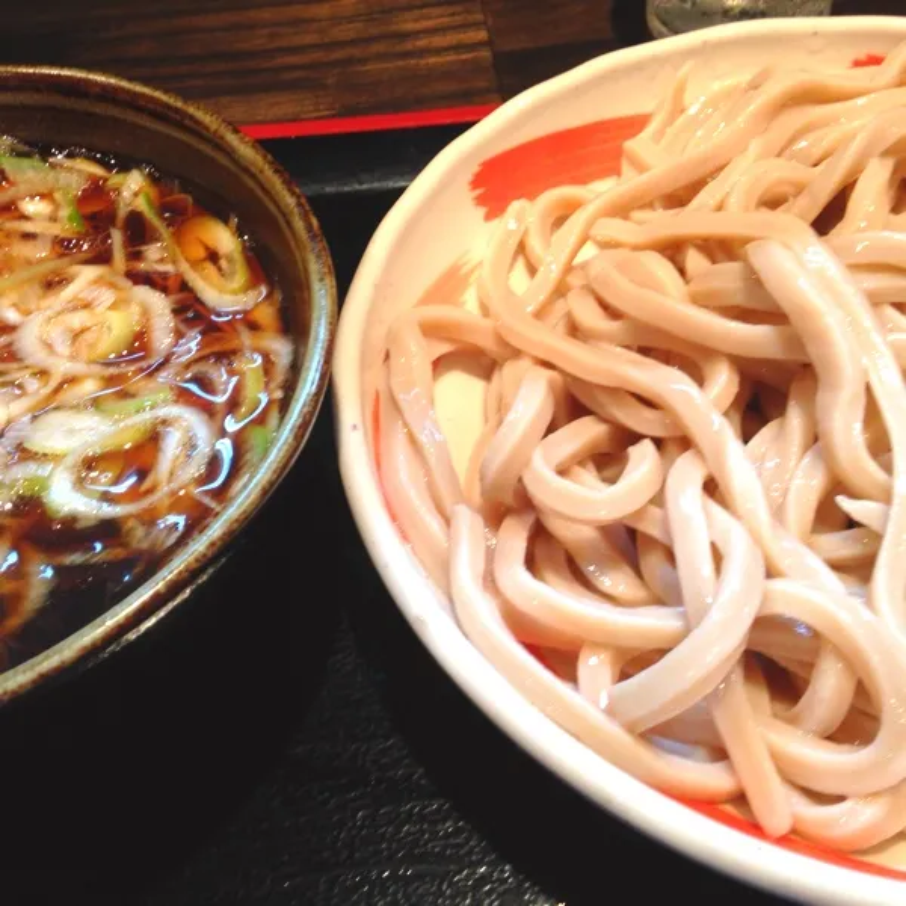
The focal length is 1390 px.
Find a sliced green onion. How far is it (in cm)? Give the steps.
Pixel: (194, 275)
Opposite edges: (139, 200), (248, 310)
Apparent size = sqrt((248 - 139)^2 + (310 - 200)^2) = 155 px
Real size ≈ 3.0 cm
Depth = focal length * real size / apparent size = 1390 * 3.0 / 155 = 26.9 cm
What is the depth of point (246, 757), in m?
0.24
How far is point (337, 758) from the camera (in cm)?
24.6
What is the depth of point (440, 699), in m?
0.25
